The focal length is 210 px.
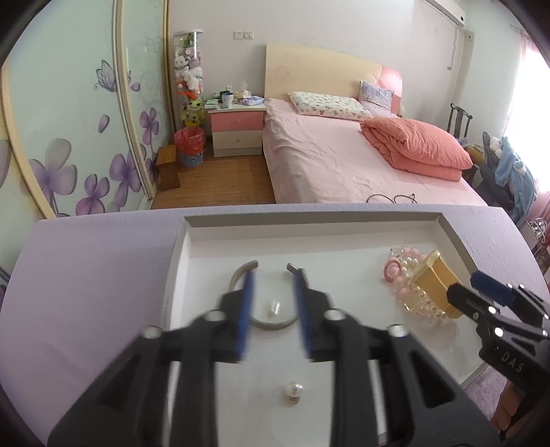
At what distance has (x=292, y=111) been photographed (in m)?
1.461

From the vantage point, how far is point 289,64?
4.806 ft

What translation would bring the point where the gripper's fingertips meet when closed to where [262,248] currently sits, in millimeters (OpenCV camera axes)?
(-11, -11, 74)

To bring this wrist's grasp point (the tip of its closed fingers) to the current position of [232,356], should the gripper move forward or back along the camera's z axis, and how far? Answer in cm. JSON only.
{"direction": "back", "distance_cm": 7.1}

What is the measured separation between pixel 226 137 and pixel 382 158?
122.3 centimetres

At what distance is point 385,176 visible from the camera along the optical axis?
0.942 metres

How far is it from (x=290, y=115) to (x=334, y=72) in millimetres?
788

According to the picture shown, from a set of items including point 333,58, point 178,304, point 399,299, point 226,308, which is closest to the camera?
point 226,308

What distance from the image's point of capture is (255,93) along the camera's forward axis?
5.510 ft

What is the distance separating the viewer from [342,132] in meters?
1.270

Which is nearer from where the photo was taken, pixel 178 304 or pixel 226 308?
pixel 226 308

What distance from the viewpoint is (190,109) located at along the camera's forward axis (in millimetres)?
1502

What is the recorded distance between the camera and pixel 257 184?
150.8 cm

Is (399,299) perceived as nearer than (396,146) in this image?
Yes

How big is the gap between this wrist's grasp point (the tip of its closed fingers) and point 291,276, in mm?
61

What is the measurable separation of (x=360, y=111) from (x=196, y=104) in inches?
53.67

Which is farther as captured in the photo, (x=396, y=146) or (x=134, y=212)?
(x=396, y=146)

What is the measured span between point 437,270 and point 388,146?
46.09 inches

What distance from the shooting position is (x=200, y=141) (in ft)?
5.048

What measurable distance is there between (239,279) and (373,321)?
12.7 cm

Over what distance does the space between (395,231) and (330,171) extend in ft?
2.366

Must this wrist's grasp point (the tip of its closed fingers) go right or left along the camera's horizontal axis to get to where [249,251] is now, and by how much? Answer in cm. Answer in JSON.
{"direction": "left", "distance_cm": 2.4}

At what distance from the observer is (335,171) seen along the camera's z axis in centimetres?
90.3

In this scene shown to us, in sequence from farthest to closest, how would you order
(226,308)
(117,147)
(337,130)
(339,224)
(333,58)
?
(333,58)
(337,130)
(117,147)
(339,224)
(226,308)

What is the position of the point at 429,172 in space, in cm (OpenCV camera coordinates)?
(93.1, -31.2, 98.3)

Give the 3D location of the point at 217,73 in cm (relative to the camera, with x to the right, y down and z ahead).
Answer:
(-50.5, -134.2, 148.4)

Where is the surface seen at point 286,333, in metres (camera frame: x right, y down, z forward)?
(0.010, 0.086, 0.152)
